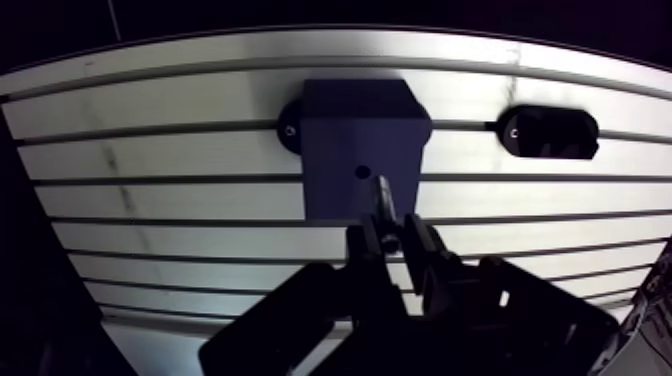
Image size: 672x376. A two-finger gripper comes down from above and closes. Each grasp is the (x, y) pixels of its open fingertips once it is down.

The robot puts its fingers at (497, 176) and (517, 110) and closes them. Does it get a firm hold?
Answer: No

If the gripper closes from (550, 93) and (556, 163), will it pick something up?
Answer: Yes

